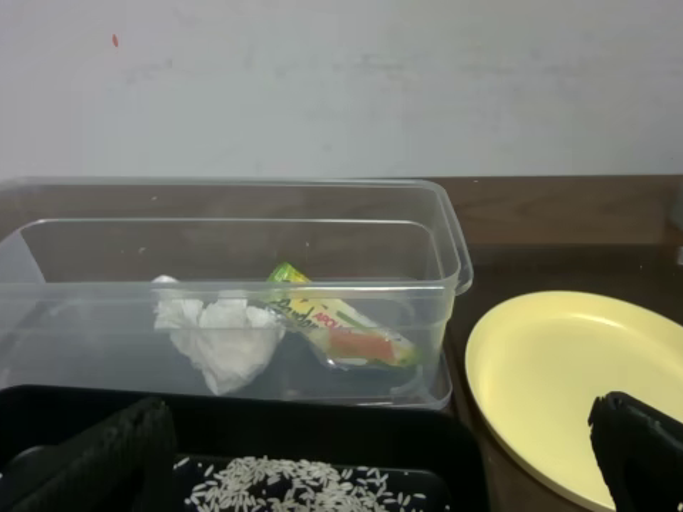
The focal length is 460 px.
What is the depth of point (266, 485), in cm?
24.8
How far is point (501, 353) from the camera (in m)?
0.33
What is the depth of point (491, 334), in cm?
34.2
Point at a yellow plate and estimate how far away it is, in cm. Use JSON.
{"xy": [565, 346], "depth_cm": 34.6}
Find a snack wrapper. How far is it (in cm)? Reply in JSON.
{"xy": [356, 343], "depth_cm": 26.7}
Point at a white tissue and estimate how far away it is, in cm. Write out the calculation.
Pixel: (226, 333)
Edge pixels: (171, 339), (272, 352)
Span in pixels = √((272 - 171)² + (352 - 339)²) = 102 px
Physical span ≈ 5.7 cm
Depth = focal length · physical span / span in pixels = 460 · 5.7 / 102 = 25.7 cm
